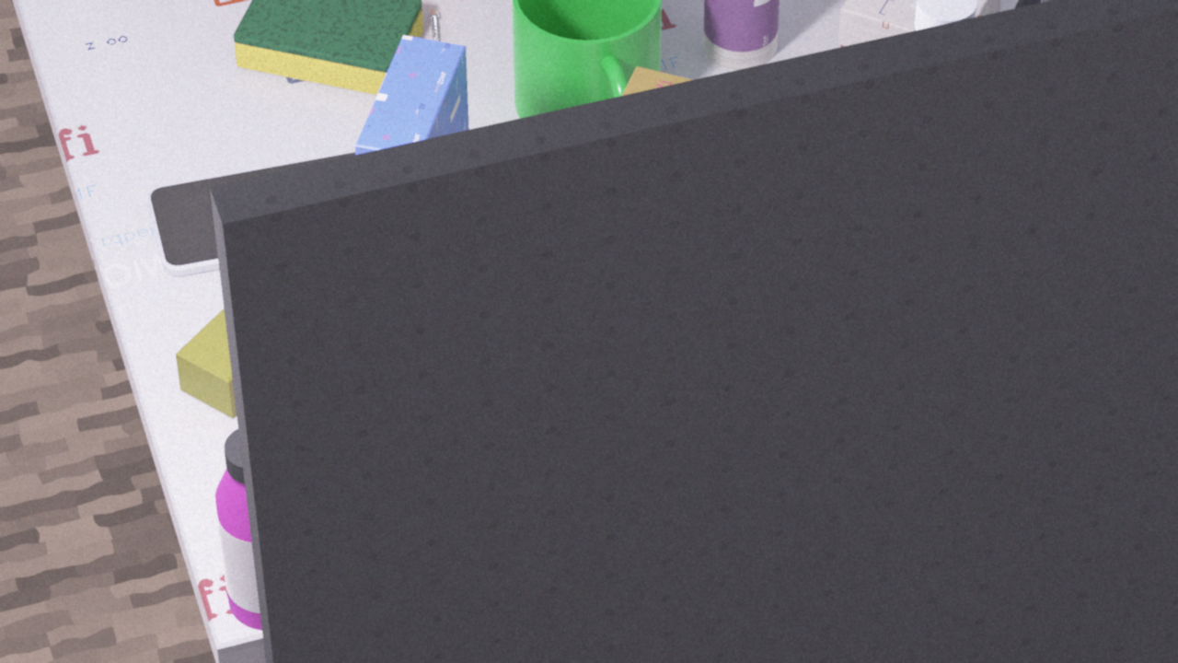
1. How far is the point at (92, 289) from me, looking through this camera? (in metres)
approx. 3.01 meters
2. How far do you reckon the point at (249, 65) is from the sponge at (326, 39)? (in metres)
approx. 0.05 meters
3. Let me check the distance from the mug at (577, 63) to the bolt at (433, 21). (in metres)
approx. 0.16 meters
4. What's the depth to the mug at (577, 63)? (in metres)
approx. 2.00 meters
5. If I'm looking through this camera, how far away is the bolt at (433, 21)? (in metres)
approx. 2.13 meters
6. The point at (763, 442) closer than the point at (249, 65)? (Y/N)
Y
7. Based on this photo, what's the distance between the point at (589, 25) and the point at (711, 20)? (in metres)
approx. 0.08 meters
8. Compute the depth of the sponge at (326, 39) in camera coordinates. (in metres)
approx. 2.08 meters
